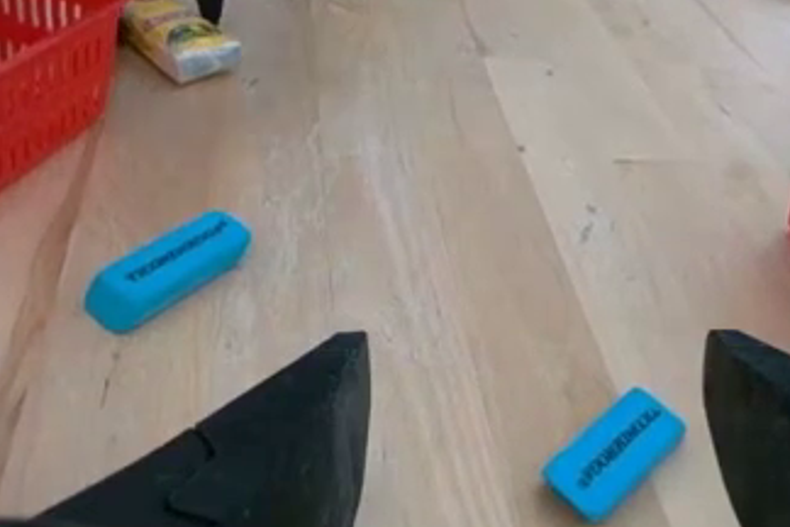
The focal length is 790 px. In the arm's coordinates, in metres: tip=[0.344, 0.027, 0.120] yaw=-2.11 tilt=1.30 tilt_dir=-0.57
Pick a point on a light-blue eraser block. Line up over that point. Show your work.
Light-blue eraser block: at (627, 442)
Where the gripper would land: below the picture
Offset right in the picture ≈ 0.055 m
Offset up in the picture ≈ 0.081 m
Picture right, in the arm's axes = (cos(yaw), sin(yaw)) = (cos(-2.11), sin(-2.11)) = (-0.513, -0.858)
Picture up, in the arm's axes = (-sin(yaw), cos(yaw)) = (0.858, -0.513)
Move = offset right × picture right + offset up × picture up = 0.055 × (-0.513, -0.858) + 0.081 × (0.858, -0.513) = (0.041, -0.089) m
Target = tip + move = (0.344, 0.027) + (0.041, -0.089) = (0.385, -0.062) m
Length of the move = √(0.041² + (-0.089)²) = 0.098 m
Lined up before the move (within 0.02 m)? 0.098 ≥ 0.02, so no
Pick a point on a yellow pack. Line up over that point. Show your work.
Yellow pack: at (171, 35)
Where the gripper would land: below the picture
Offset right in the picture ≈ -0.139 m
Offset up in the picture ≈ 0.284 m
Picture right, in the arm's axes = (cos(yaw), sin(yaw)) = (cos(-2.11), sin(-2.11)) = (-0.513, -0.858)
Picture up, in the arm's axes = (-sin(yaw), cos(yaw)) = (0.858, -0.513)
Move = offset right × picture right + offset up × picture up = -0.139 × (-0.513, -0.858) + 0.284 × (0.858, -0.513) = (0.315, -0.026) m
Target = tip + move = (0.344, 0.027) + (0.315, -0.026) = (0.659, 0.001) m
Length of the move = √(0.315² + (-0.026)²) = 0.316 m
Lined up before the move (within 0.02 m)? 0.316 ≥ 0.02, so no
